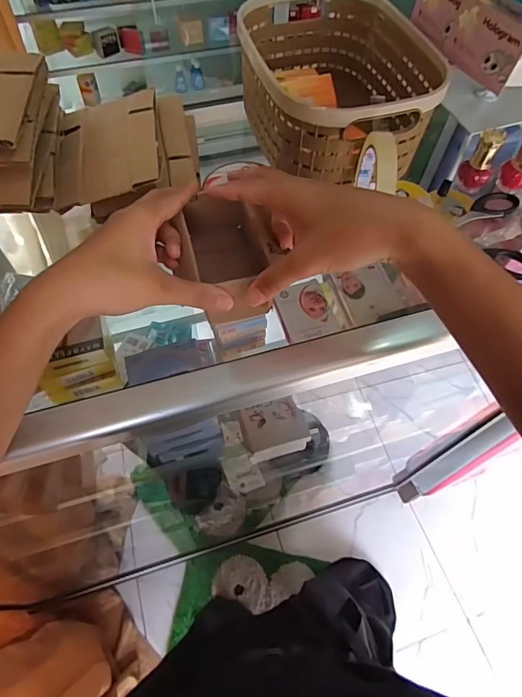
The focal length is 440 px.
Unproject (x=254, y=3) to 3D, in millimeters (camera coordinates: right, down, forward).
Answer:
(-7, -349, 413)

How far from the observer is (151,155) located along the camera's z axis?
375mm

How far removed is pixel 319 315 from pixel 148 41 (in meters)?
1.509

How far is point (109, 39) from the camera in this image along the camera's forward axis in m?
1.476

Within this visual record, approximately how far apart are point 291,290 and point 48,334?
0.402m

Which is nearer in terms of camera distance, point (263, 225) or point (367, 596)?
point (263, 225)

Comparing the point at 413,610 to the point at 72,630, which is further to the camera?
the point at 413,610

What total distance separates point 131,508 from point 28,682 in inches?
18.13

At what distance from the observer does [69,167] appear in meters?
0.389

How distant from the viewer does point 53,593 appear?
40.77 inches

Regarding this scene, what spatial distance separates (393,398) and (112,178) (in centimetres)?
118.0

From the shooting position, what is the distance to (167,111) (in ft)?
1.410

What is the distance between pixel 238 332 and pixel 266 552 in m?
0.824

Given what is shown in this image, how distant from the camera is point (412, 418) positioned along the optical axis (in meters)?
1.360

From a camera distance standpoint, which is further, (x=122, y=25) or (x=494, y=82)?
(x=122, y=25)

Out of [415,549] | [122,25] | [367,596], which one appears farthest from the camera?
[122,25]

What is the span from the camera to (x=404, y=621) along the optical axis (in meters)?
1.163

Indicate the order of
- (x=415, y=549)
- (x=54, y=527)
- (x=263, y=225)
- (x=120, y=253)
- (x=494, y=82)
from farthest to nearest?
(x=415, y=549) → (x=54, y=527) → (x=494, y=82) → (x=263, y=225) → (x=120, y=253)

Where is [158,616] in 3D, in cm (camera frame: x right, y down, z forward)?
(-25.5, 65.4, 112.6)

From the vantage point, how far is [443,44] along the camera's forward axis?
1.289ft

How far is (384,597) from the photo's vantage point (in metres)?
1.152

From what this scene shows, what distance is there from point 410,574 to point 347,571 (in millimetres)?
180

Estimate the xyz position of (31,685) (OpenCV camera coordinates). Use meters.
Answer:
(-0.389, 0.564, 0.769)
